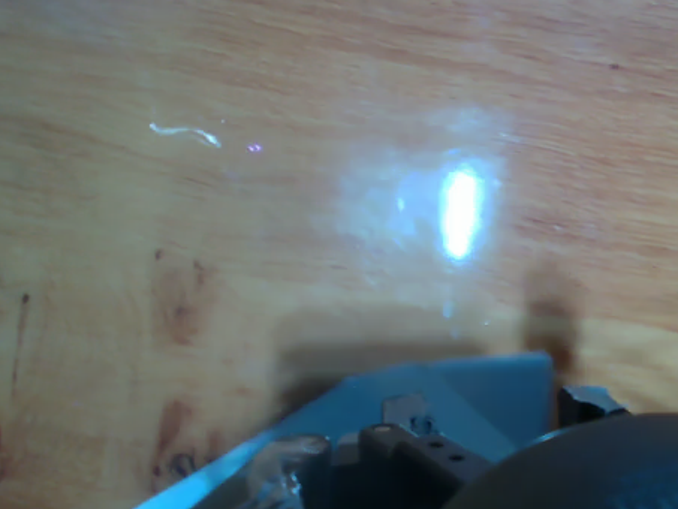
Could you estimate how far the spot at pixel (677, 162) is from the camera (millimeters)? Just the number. 314
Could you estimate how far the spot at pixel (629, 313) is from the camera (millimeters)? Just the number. 313
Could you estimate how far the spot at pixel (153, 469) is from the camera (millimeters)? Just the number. 326
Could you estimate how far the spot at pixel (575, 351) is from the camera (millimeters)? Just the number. 314
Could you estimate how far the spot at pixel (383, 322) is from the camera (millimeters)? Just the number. 321
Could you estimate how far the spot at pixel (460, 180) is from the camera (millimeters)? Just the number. 320
